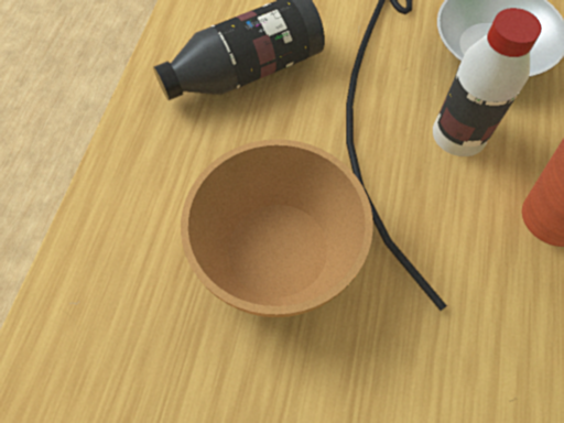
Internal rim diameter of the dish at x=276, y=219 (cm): 12
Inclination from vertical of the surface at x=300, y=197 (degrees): 34
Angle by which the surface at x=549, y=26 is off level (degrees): 46
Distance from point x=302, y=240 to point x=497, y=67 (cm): 18
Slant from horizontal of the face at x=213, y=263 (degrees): 63
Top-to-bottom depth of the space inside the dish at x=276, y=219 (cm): 5
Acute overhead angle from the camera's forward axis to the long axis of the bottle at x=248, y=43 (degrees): 63
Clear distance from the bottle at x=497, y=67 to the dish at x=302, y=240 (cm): 10
